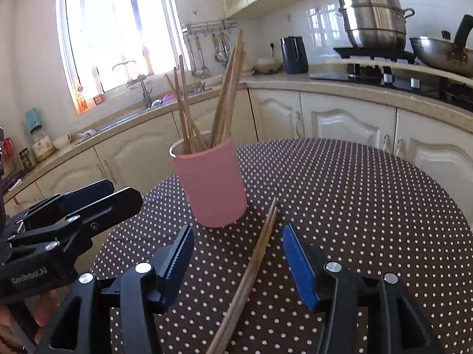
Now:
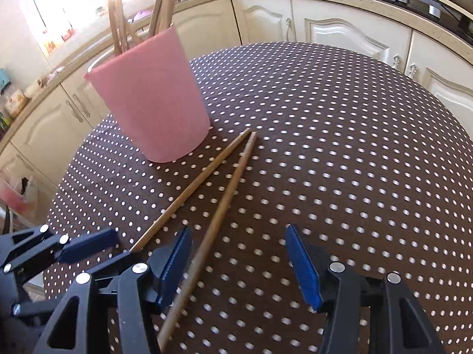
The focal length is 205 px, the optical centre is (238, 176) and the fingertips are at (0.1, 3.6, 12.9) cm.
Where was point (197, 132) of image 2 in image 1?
[239, 208]
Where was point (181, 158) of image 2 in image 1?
[228, 225]
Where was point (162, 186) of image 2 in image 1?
[214, 243]
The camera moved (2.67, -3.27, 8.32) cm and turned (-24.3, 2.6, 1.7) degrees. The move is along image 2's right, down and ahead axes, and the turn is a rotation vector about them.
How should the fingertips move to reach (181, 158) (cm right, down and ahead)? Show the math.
In image 1: (228, 225)
Lens distortion: small
Without the rotation = (228, 225) rotated by (24.3, -2.6, -1.7) degrees = (219, 137)
Shift in x = 219 − 181 = 38 px
Pixels from centre = 219 − 238 = -19 px
Depth = (focal length × move right − pixels from centre × move ahead) ÷ shift = (205 × 2.67 − (-19) × 8.32) ÷ 38 = (547.35 − (-158.08)) ÷ 38 = 705.43 ÷ 38 = 18.6 cm
Right of the camera ≈ -5.4 cm
Down from the camera ≈ -1.7 cm
From the fingertips = (right, down, depth) − fingertips = (-5.4, -1.7, 18.6) − (0.1, 3.6, 12.9) = (-5.5, -5.3, 5.7) cm
Would closing now pinch that exact spot? no
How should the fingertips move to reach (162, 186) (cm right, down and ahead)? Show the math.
In image 1: (214, 243)
Lens distortion: too large to triangulate
Estimated depth ≈ 16.4 cm
Right of the camera ≈ -6.4 cm
Down from the camera ≈ 0.8 cm
From the fingertips = (right, down, depth) − fingertips = (-6.4, 0.8, 16.4) − (0.1, 3.6, 12.9) = (-6.5, -2.8, 3.5) cm
Would closing now pinch that exact spot? no
